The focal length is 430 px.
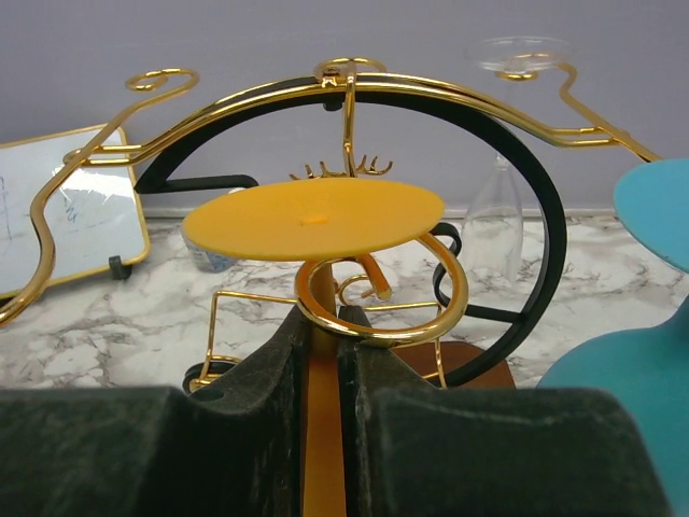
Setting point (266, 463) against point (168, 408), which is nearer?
point (168, 408)

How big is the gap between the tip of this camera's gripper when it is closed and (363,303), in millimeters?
334

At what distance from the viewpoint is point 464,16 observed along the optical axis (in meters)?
0.45

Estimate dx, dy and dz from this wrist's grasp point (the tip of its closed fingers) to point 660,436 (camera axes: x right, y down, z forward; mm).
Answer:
(146, 60, 36)

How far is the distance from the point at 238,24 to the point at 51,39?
24.6 centimetres

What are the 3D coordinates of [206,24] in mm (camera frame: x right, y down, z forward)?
(-163, -275, 489)

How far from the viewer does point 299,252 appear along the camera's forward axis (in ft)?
0.34

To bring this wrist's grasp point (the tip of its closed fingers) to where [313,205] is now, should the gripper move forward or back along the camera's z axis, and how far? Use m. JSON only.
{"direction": "back", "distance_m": 0.023}

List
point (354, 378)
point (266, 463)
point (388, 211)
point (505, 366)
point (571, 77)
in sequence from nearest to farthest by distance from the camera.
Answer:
point (266, 463) → point (354, 378) → point (388, 211) → point (505, 366) → point (571, 77)

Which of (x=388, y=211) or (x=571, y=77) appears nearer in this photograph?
(x=388, y=211)

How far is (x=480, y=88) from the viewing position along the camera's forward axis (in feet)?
1.64

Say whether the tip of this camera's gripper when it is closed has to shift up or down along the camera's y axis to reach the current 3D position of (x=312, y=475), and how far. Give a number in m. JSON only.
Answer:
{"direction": "down", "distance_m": 0.043}

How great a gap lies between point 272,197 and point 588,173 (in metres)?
0.55

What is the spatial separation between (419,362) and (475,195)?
0.29 meters

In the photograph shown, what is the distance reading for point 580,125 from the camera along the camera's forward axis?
51.3cm

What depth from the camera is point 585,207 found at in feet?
1.90

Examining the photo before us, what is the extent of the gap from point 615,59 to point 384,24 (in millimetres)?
257

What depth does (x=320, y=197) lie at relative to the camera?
0.13 metres

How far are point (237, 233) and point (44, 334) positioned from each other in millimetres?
502

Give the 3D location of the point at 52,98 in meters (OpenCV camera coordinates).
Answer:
(-0.405, -0.223, 0.577)

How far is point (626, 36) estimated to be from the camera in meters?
0.45

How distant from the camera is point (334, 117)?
1.798 feet

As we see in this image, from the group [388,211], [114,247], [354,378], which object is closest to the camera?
[354,378]

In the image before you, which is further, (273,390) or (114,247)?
(114,247)

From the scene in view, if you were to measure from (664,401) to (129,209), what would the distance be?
1.900ft

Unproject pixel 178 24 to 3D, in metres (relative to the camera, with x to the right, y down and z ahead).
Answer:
(-0.198, -0.277, 0.492)

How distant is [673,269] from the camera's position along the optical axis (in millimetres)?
475
